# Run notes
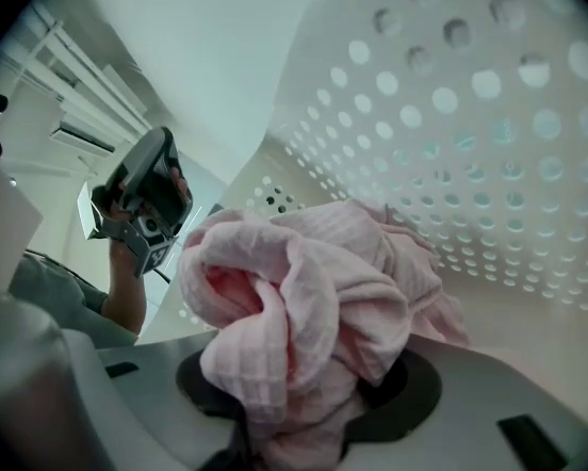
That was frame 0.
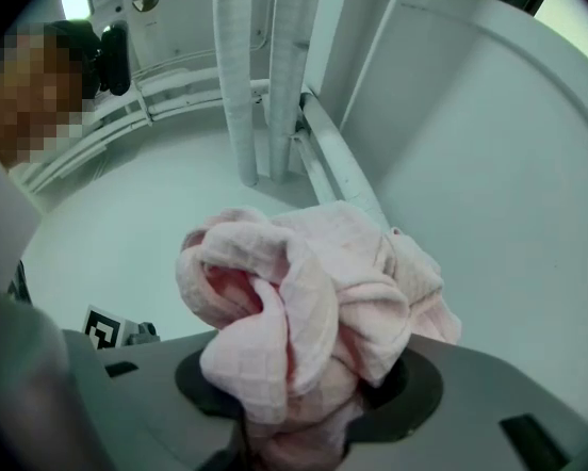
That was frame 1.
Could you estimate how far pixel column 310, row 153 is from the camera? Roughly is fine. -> 683 mm
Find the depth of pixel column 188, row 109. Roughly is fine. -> 1054 mm
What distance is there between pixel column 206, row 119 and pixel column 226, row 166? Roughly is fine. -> 817 mm
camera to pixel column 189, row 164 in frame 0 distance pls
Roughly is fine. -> 1958 mm
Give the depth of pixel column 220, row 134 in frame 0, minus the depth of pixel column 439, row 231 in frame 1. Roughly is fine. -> 736 mm
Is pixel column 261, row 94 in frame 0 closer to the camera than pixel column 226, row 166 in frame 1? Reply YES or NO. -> YES
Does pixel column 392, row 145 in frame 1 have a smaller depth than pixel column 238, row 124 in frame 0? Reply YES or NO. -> YES
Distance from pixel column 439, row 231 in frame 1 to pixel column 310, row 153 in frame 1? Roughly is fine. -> 603 mm
